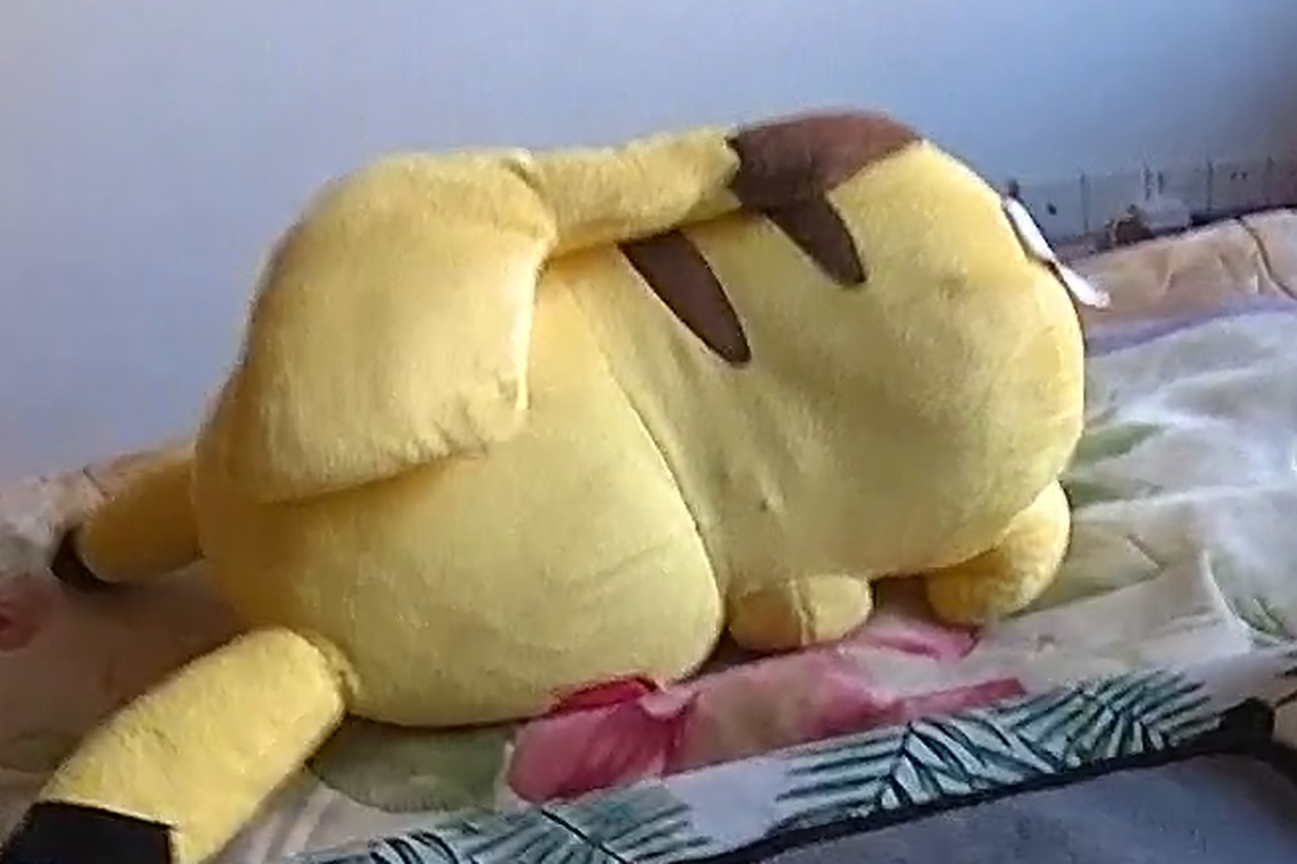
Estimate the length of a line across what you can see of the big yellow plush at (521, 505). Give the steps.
True size ~ 22.6 cm
Opposite edges: (410, 155), (582, 697)
Apparent size = sqrt((582 - 410)**2 + (697 - 155)**2) = 569 px
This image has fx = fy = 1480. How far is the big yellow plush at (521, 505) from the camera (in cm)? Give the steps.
Distance from the camera = focal length * true size / apparent size = 1480 * 22.6 / 569 = 58.8 cm
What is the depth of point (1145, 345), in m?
0.83
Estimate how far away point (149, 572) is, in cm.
68.6
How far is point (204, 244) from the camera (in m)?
1.46
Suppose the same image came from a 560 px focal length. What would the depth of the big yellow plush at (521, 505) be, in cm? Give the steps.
Distance from the camera = focal length * true size / apparent size = 560 * 22.6 / 569 = 22.2 cm
